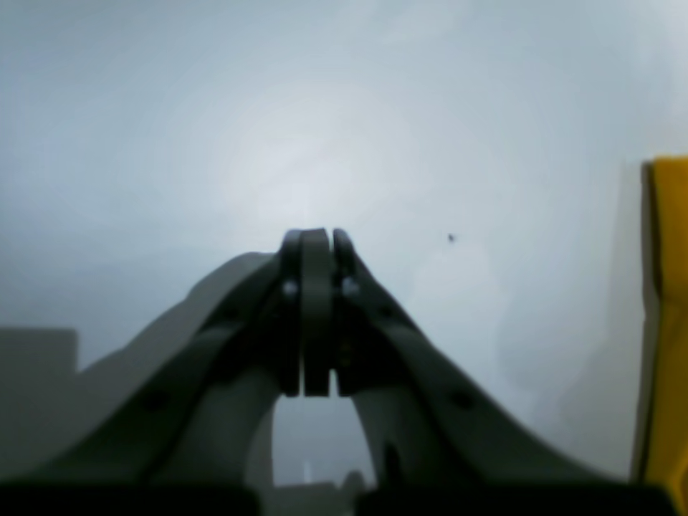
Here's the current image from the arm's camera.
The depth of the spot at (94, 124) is 0.119 m.
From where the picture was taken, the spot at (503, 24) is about 0.171 m away.
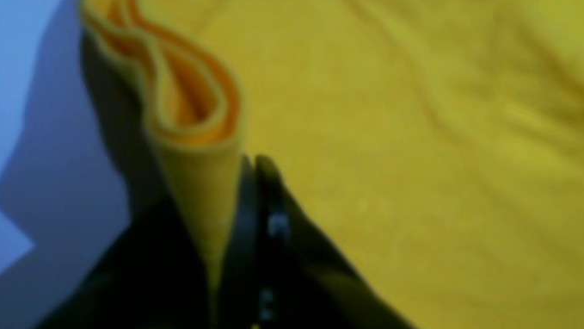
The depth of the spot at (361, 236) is 0.140 m.
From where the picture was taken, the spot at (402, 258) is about 0.145 m away.
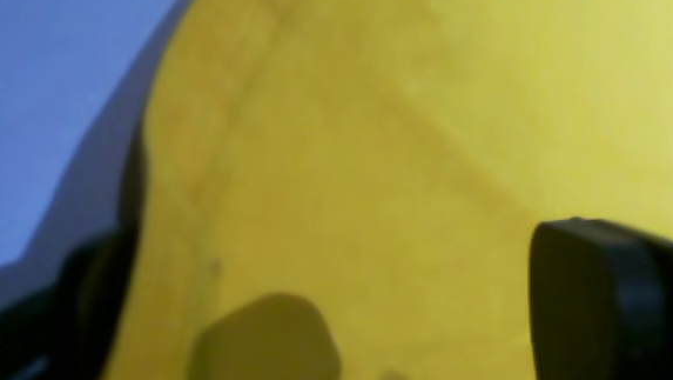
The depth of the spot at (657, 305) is 0.071 m.
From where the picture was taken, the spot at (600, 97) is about 0.215 m away.
